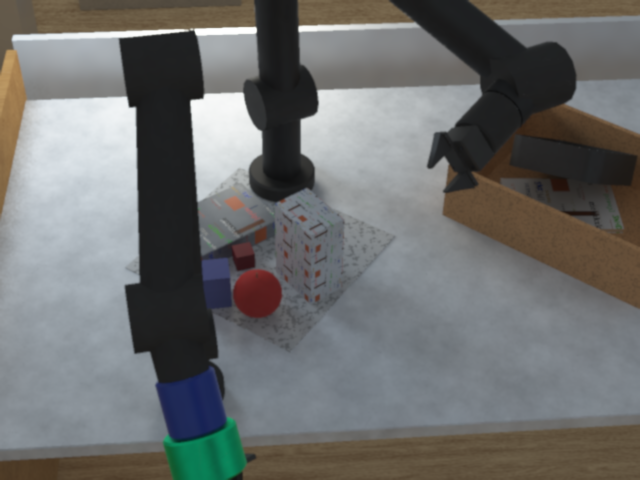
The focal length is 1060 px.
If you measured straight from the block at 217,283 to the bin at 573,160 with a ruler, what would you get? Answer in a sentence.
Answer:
The vector from the block at 217,283 to the bin at 573,160 has a length of 0.66 m.
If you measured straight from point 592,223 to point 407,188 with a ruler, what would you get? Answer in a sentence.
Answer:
The vector from point 592,223 to point 407,188 has a length of 0.35 m.
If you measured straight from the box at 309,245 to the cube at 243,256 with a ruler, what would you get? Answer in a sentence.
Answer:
The vector from the box at 309,245 to the cube at 243,256 has a length of 0.17 m.
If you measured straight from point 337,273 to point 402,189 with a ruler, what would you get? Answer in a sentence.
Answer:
The vector from point 337,273 to point 402,189 has a length of 0.31 m.
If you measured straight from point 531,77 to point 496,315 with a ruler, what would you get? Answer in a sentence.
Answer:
The vector from point 531,77 to point 496,315 has a length of 0.46 m.
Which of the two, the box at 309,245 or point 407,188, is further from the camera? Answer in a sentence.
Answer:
In terms of distance to the camera, between the box at 309,245 and point 407,188 the larger belongs to point 407,188.
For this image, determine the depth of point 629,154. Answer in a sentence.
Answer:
The depth of point 629,154 is 1.99 m.
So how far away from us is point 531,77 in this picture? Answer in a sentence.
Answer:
In camera coordinates, point 531,77 has a depth of 1.53 m.
